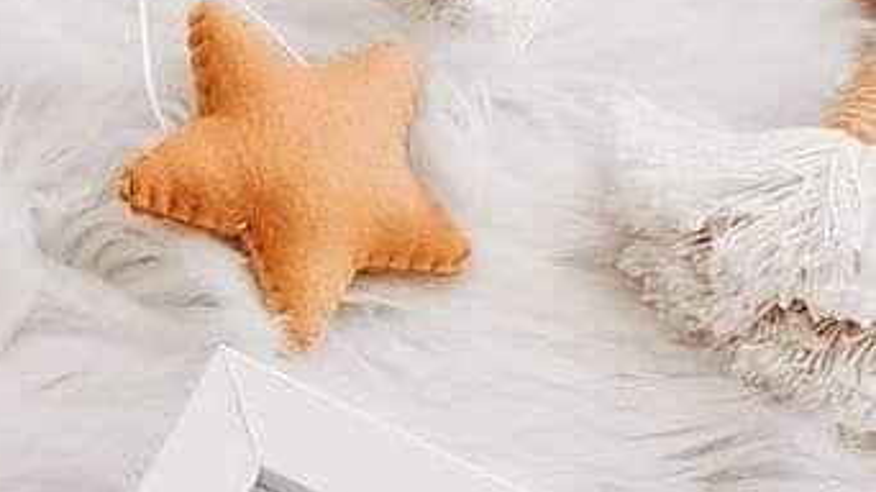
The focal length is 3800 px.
> So how far away from us is the mustard felt star seen at (298, 170) in this picture? Report lengths in meters.
0.808 m
> How far is the spot at pixel (498, 121) from me, looking through this camera? Report lengths in meters.
0.829 m
> For this image, determine the depth of the spot at pixel (213, 19). Report lengths in meters.
0.821 m
> From where this photo was taken, how far away is the spot at pixel (265, 329)? Report lengths in meters.
0.819 m
> What's the depth to the spot at pixel (577, 413)? Report lengths in meters.
0.819 m
> For the log: distance between the spot at pixel (577, 413) and the mustard felt star seen at (298, 170)? Report lengths in meters.
0.080 m
